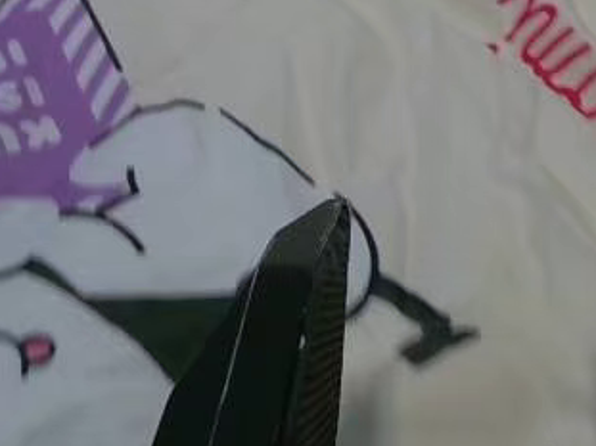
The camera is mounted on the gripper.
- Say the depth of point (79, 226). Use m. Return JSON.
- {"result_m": 0.205}
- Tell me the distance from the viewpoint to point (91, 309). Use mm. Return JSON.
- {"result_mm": 193}
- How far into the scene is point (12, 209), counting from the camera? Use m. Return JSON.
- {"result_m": 0.205}
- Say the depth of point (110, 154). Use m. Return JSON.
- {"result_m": 0.219}
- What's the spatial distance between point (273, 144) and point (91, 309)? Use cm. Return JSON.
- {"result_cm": 6.9}
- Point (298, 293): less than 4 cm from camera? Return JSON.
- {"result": false}
